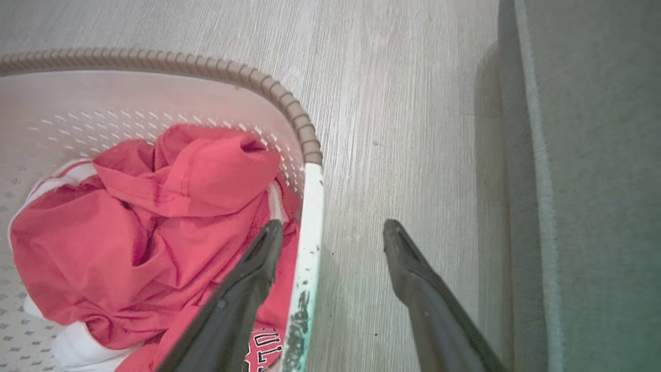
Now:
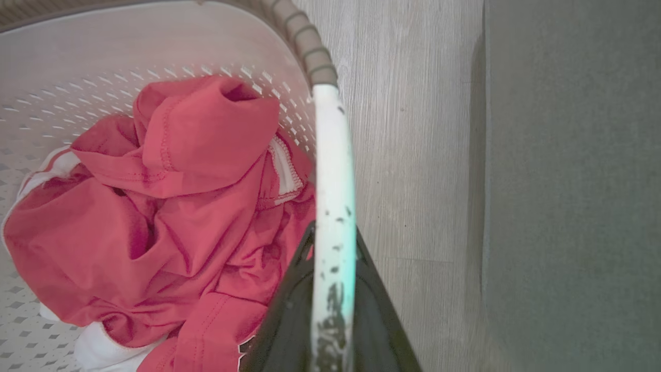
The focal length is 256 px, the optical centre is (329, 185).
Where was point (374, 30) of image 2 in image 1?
[341, 34]
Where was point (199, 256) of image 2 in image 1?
moved
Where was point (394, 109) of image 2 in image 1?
[364, 141]
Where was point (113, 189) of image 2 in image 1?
moved
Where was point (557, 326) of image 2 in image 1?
out of view
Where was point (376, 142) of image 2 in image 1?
[333, 189]
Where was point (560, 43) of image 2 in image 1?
out of view
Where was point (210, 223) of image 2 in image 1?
moved
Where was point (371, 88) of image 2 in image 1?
[331, 108]
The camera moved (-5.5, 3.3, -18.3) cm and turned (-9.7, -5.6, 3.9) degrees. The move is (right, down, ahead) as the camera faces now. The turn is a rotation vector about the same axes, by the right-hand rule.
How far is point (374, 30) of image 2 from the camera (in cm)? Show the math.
Same point in image 1: (341, 34)
Lens distortion: small
Without the rotation = (341, 34) rotated by (9.7, 5.6, -3.9) degrees = (356, -35)
Parallax in y = -35 - 30 = -65 px
Pixels from centre = -35 - 185 = -220 px
Depth = (focal length * move down - pixels from centre * move ahead) / parallax = (256 * 3.3 - (-220) * (-18.3)) / (-65) = (844.8 - 4026) / (-65) = -3181.2 / (-65) = 48.9 cm
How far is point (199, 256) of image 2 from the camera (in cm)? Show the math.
Same point in image 1: it moved, so can't triangulate
Depth by eye: about 17.3 cm
